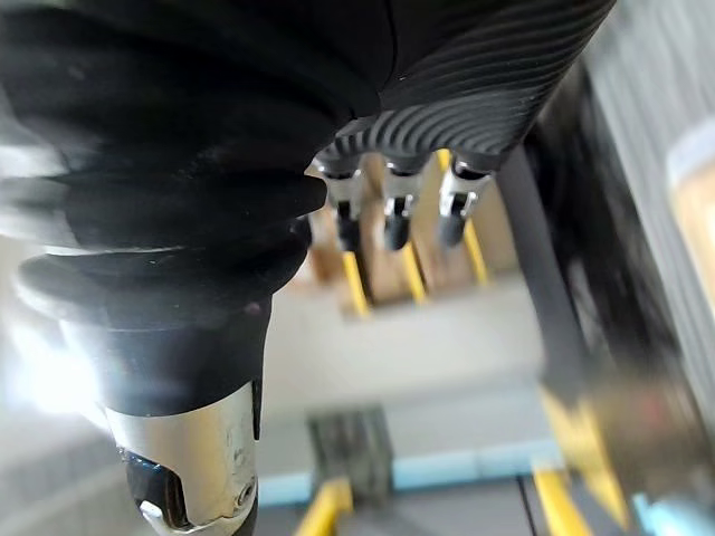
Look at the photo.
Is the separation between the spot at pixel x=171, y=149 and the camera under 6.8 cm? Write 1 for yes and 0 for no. 1
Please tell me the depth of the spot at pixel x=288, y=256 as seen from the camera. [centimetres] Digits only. 8.2
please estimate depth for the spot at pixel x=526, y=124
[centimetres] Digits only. 9.0
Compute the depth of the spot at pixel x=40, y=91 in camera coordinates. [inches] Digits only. 1.6
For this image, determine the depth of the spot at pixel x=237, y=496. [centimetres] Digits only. 10.9
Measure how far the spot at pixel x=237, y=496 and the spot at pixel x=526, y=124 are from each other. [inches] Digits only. 5.5
